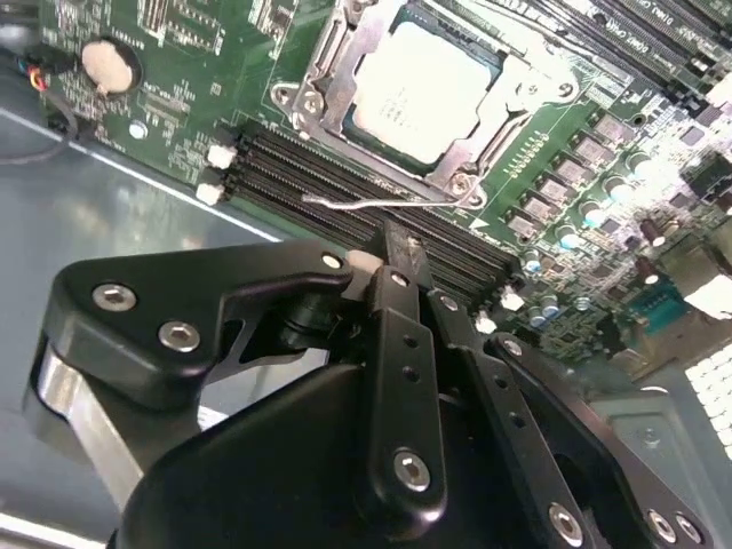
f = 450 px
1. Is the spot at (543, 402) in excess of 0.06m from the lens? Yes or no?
Yes
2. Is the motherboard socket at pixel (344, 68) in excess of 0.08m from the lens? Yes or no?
Yes
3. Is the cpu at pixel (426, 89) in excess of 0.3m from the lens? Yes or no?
No
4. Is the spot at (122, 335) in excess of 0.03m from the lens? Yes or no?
Yes
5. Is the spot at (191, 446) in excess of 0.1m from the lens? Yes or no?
No
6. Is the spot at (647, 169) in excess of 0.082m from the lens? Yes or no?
Yes
